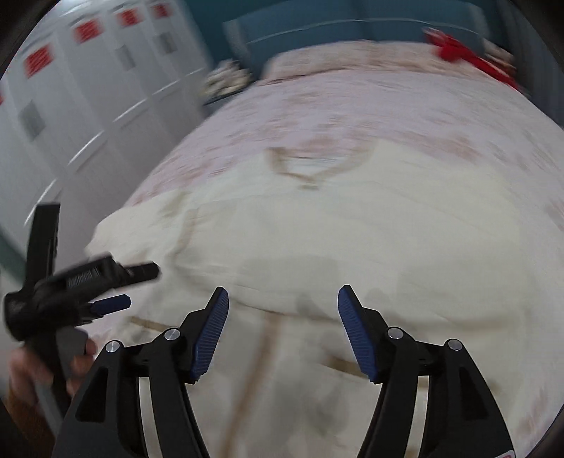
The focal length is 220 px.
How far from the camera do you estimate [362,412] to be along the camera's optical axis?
11.4 cm

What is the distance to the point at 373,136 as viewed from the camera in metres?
0.382

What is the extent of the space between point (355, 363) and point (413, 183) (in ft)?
0.731

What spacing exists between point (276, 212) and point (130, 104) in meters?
1.421

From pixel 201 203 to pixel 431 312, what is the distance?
358 millimetres

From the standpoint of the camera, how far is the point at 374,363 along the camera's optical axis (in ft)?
0.204

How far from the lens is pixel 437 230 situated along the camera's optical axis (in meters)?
0.187

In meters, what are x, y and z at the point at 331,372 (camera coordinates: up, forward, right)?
(-0.108, 0.146, 0.038)

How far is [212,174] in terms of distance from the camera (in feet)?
1.564

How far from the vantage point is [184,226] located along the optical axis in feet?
1.079

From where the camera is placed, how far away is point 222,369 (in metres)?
0.172

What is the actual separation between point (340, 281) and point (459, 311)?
11.8 centimetres

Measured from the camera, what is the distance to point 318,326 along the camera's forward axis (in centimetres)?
17.8

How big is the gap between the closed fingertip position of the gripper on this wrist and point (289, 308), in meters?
0.077

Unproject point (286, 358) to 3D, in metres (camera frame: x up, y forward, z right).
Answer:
(-0.105, 0.168, 0.002)

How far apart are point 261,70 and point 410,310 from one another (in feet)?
5.841

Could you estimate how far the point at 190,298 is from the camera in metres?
0.238

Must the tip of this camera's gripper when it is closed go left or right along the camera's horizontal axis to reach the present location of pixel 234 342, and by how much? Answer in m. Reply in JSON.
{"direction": "left", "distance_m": 0.049}

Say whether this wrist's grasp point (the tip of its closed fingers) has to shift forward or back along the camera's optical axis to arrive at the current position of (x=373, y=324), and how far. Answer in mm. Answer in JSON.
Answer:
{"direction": "back", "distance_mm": 49}

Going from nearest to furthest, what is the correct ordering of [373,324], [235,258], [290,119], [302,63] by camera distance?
[373,324] < [235,258] < [290,119] < [302,63]

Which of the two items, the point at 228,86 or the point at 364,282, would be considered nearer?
the point at 364,282

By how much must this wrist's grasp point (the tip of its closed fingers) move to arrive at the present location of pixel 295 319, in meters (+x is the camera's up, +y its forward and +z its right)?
(-0.039, 0.062, 0.009)

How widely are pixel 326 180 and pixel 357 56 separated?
1.091 m

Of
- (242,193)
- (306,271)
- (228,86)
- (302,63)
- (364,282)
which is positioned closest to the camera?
(364,282)

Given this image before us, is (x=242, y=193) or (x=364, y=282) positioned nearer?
(x=364, y=282)

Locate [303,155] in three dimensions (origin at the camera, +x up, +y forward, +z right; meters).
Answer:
(0.158, 0.405, 0.039)

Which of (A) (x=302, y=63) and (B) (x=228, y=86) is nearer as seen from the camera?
(A) (x=302, y=63)
